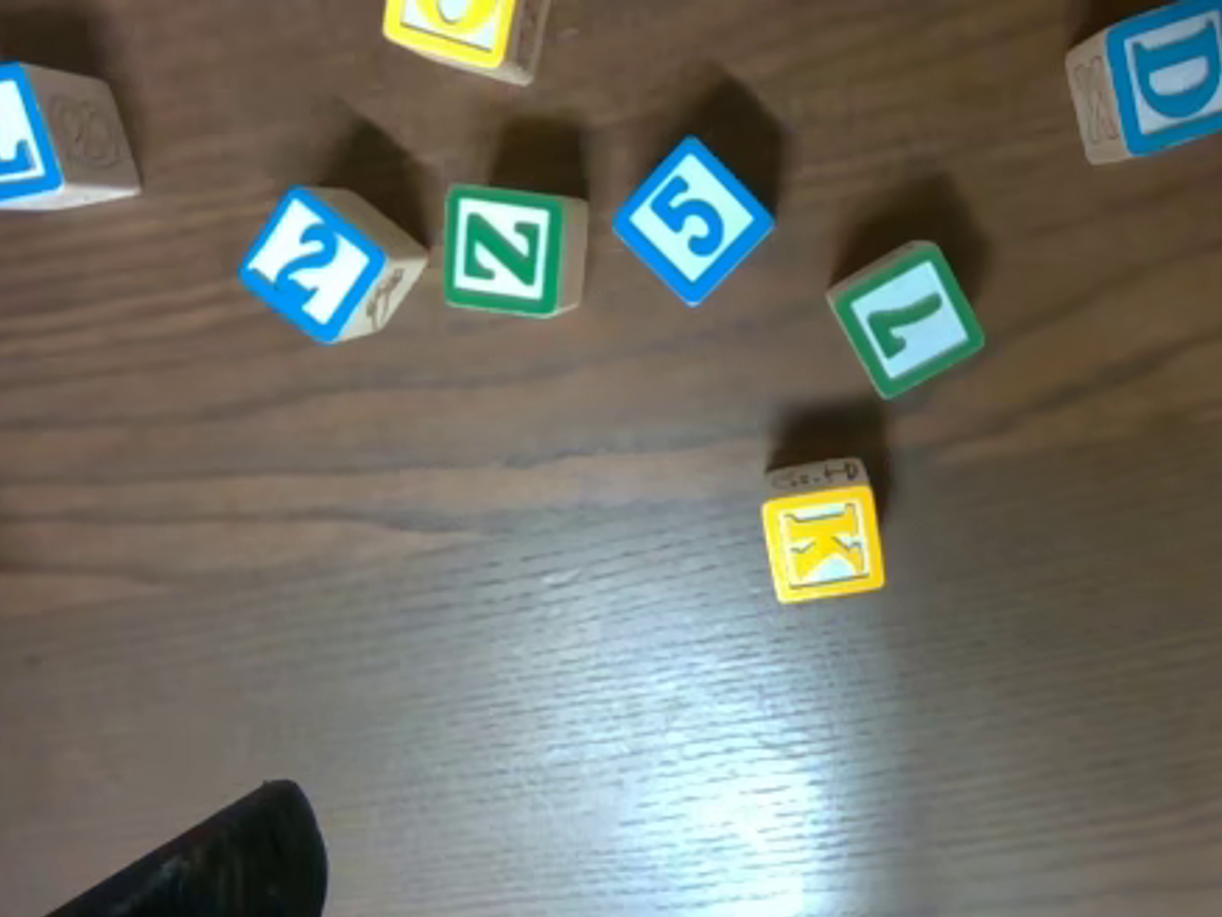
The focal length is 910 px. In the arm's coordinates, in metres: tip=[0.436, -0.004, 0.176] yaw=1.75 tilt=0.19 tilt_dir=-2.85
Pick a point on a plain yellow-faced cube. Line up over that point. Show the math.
Plain yellow-faced cube: at (823, 532)
Going straight down, the gripper lands at: (765, 488)
Error right in the picture ≈ 0.016 m
Error up in the picture ≈ -0.011 m
Picture right, in the arm's axes = (cos(yaw), sin(yaw)) = (cos(1.75), sin(1.75)) = (-0.178, 0.984)
Picture up, in the arm's axes = (-sin(yaw), cos(yaw)) = (-0.984, -0.178)
Move = error right * picture right + error up * picture up = 0.016 * (-0.178, 0.984) + (-0.011) * (-0.984, -0.178) = (0.008, 0.018) m
Goal = tip + move = (0.436, -0.004) + (0.008, 0.018) = (0.444, 0.014) m
Length of the move = sqrt(0.008^2 + 0.018^2) = 0.01970 m
Lined up before the move (within 0.02 m)? 0.01970 < 0.02, so yes
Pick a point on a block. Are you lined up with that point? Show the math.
Block: at (20, 121)
Going straight down, the gripper lands at: (765, 488)
Error right in the picture ≈ -0.184 m
Error up in the picture ≈ 0.094 m
Picture right, in the arm's axes = (cos(yaw), sin(yaw)) = (cos(1.75), sin(1.75)) = (-0.178, 0.984)
Picture up, in the arm's axes = (-sin(yaw), cos(yaw)) = (-0.984, -0.178)
Move = error right * picture right + error up * picture up = -0.184 * (-0.178, 0.984) + 0.094 * (-0.984, -0.178) = (-0.060, -0.198) m
Goal = tip + move = (0.436, -0.004) + (-0.060, -0.198) = (0.376, -0.202) m
Length of the move = sqrt((-0.060)^2 + (-0.198)^2) = 0.207 m
Lined up (within 0.02 m)? 0.207 >= 0.02, so no
